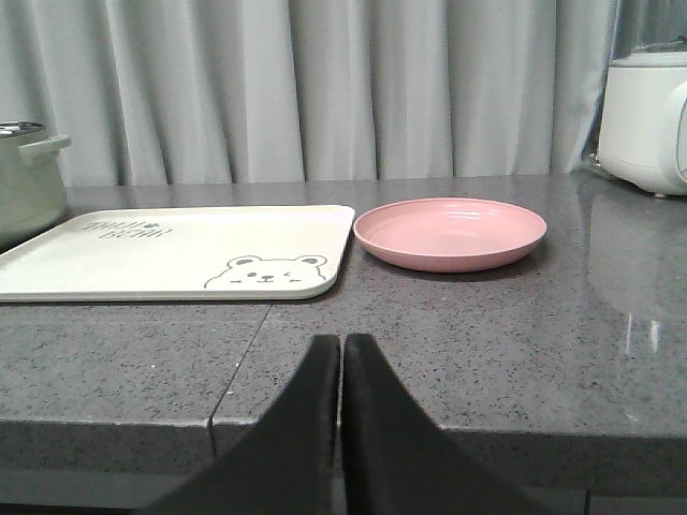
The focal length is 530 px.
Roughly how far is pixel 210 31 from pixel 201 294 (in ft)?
1.860

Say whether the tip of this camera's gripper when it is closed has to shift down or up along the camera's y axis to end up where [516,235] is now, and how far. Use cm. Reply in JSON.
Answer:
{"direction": "up", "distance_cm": 3.5}

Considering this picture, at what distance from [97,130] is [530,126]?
745mm

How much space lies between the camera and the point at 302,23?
864mm

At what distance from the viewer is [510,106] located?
0.864m

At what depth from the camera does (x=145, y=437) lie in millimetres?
327

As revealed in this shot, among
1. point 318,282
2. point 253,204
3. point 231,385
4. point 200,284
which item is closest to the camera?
point 231,385

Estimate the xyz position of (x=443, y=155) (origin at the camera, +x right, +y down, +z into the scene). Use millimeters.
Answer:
(169, -144, 896)

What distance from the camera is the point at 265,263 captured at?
54.9 centimetres

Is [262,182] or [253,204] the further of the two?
[262,182]

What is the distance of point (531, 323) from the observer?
410 mm

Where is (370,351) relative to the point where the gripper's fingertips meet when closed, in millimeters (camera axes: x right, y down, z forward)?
(5, -8, -14)

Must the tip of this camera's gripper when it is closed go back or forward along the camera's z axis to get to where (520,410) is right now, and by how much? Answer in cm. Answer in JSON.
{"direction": "forward", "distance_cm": 19.5}

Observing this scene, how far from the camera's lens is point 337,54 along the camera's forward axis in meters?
0.871

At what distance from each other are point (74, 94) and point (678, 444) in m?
0.979

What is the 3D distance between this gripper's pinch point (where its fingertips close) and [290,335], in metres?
0.300

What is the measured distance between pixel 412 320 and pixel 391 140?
0.541 metres

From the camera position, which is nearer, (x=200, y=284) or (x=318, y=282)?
(x=318, y=282)

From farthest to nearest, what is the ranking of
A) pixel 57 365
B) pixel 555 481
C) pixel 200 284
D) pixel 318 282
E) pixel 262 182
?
pixel 262 182
pixel 200 284
pixel 318 282
pixel 57 365
pixel 555 481

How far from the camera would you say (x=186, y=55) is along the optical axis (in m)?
0.883

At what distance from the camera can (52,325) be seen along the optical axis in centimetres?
45.5

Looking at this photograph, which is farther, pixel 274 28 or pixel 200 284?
pixel 274 28

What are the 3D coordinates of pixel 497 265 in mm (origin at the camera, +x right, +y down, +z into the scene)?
(143, 23, 493)

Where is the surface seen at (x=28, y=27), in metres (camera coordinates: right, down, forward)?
(-0.542, -0.368, 0.921)

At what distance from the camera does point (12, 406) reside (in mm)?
350

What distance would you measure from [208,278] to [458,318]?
0.805ft

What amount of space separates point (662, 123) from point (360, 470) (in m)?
0.715
